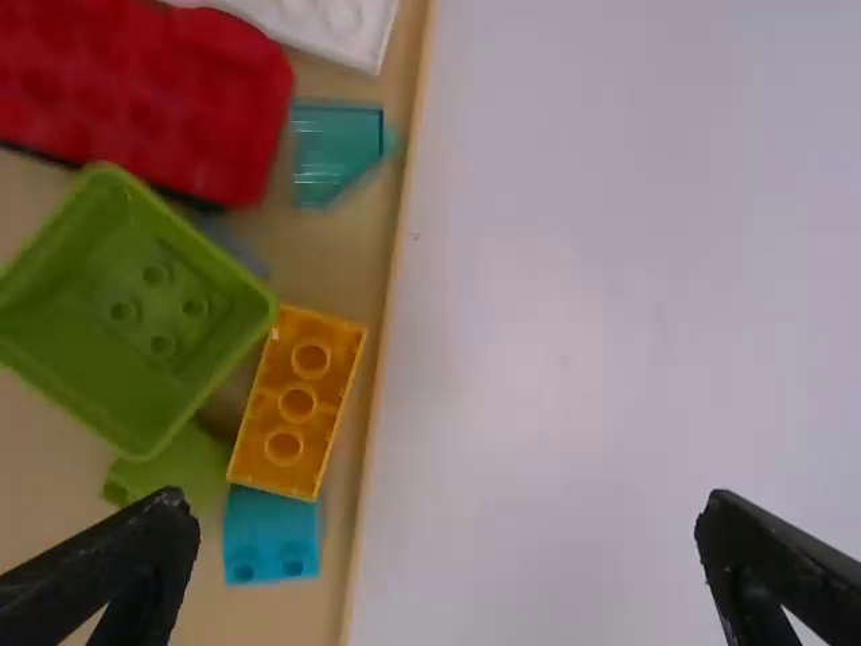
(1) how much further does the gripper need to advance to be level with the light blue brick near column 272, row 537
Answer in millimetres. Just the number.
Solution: 61
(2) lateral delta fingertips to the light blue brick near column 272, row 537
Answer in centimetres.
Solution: left by 5.9
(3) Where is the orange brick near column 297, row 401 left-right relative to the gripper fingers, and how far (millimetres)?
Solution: left by 51
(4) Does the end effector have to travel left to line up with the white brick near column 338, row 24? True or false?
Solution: True
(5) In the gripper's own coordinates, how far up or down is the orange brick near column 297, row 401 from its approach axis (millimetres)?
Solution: down by 31
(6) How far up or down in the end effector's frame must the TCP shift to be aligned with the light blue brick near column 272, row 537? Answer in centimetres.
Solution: down by 7.3
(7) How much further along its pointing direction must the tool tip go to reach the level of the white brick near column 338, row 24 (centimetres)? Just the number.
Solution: 13.7
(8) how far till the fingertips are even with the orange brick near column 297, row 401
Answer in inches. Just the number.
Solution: 3.3
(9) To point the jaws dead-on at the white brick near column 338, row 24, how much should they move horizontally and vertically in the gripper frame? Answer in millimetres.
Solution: left by 36 / up by 87
